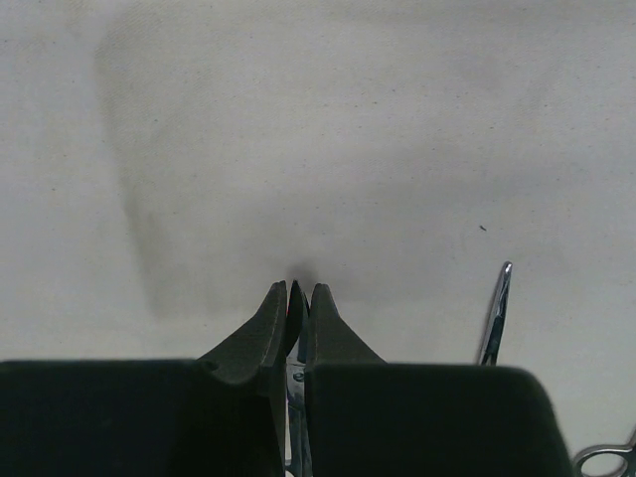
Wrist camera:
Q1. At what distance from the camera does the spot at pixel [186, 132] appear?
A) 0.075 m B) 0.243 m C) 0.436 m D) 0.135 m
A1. D

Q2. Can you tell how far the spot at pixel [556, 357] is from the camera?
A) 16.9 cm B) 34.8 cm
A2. A

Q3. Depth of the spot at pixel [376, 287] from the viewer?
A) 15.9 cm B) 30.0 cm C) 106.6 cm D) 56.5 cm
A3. A

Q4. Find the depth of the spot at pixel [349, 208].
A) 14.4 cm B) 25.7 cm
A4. A

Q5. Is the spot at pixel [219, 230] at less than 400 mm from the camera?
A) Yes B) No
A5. A

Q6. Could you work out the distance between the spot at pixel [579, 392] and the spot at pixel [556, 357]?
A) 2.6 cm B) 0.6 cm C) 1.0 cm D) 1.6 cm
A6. A

